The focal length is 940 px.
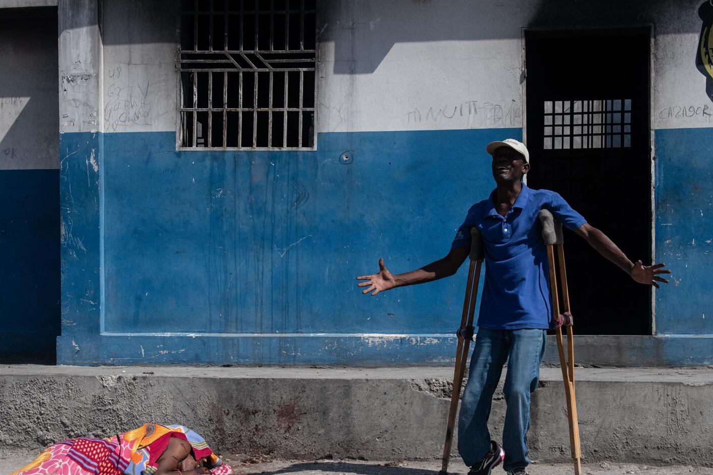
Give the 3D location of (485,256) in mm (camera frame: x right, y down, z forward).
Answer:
(701, 104, 5153)

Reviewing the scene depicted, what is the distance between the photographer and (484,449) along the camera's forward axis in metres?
5.09

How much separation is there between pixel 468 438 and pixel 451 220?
82.1 inches

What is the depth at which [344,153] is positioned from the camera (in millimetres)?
6840

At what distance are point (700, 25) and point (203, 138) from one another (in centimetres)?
362

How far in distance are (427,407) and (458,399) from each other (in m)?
0.57

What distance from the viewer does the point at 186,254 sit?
692 cm

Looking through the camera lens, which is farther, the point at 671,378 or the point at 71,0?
the point at 71,0

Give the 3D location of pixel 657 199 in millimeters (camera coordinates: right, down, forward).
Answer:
(2080, -265, 6583)

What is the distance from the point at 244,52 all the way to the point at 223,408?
262 cm

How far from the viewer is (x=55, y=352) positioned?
754cm

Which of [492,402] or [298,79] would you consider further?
[298,79]

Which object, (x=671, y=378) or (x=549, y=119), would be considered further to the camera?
(x=549, y=119)

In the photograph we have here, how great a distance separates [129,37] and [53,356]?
259cm

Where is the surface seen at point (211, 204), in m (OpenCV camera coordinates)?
(-1.07, -0.25, 6.92)

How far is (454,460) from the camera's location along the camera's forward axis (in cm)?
581

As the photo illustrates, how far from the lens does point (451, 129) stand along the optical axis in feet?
22.2

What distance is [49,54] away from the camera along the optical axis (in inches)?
304

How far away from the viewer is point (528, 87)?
24.8 feet

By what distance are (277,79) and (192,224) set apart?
1.25 metres

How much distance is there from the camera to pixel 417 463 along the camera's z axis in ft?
19.2
